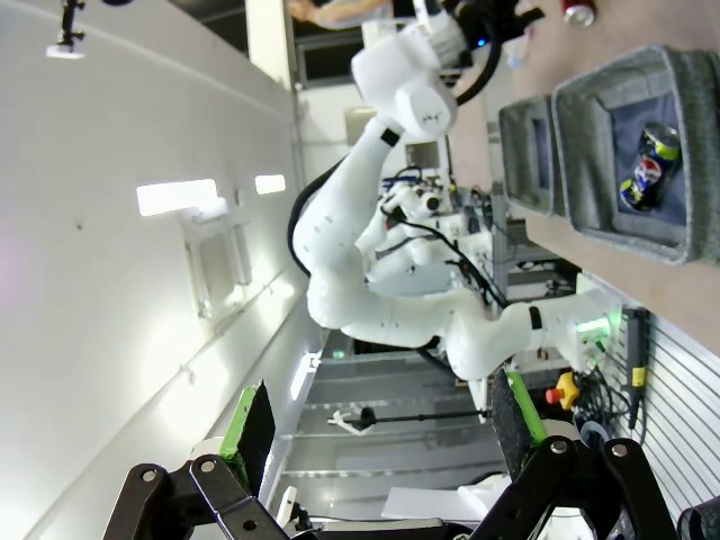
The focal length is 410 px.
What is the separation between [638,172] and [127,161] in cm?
240.3

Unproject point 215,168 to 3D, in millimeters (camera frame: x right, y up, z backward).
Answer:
(-1186, 928, -3203)

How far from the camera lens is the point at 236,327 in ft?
10.953

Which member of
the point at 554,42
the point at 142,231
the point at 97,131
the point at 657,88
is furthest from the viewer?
the point at 142,231

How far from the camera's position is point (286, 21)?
5.425 m

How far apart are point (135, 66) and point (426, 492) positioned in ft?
8.940

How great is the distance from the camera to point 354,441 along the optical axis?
3980 millimetres

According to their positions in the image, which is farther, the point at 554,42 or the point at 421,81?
the point at 554,42

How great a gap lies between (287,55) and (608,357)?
6.135 metres

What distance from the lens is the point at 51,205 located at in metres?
1.463

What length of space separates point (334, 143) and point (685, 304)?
6.175 meters

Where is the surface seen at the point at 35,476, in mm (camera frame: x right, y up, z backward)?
(-1303, -793, -1148)

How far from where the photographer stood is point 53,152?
1.459 metres

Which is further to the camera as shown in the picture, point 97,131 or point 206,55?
point 206,55

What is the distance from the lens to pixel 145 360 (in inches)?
81.74

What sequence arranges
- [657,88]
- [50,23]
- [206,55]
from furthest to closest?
[206,55], [50,23], [657,88]

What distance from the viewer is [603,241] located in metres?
0.467

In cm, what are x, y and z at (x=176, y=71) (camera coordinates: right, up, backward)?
(-134.4, 153.8, -256.5)

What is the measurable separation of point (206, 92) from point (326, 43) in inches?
144.84

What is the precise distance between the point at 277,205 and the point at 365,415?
3.283m

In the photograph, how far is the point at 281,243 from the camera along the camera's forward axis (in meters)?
4.771

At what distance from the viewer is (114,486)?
1607 millimetres
